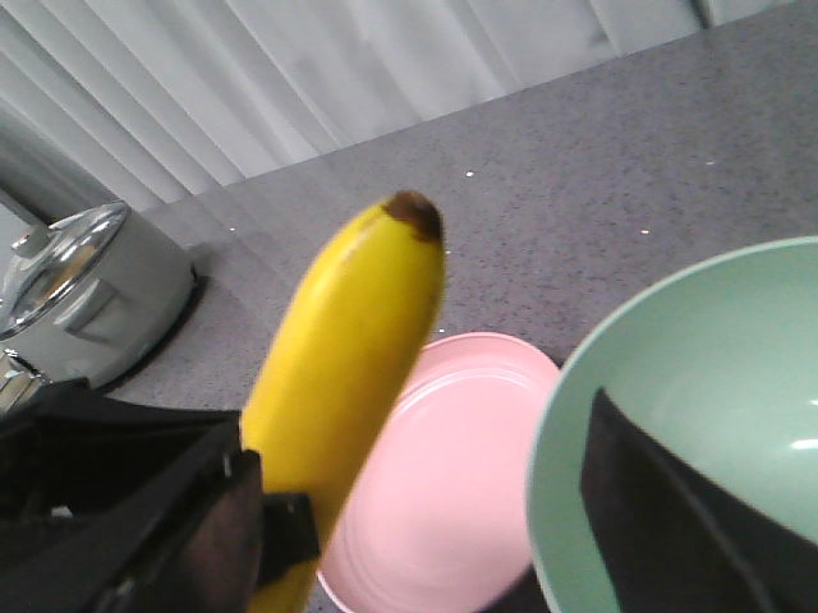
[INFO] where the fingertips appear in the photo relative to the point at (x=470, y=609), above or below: above
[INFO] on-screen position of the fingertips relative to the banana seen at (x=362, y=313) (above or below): below
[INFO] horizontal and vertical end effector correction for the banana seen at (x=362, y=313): 14 millimetres left; 10 millimetres up
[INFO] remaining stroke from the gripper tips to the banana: 48 millimetres
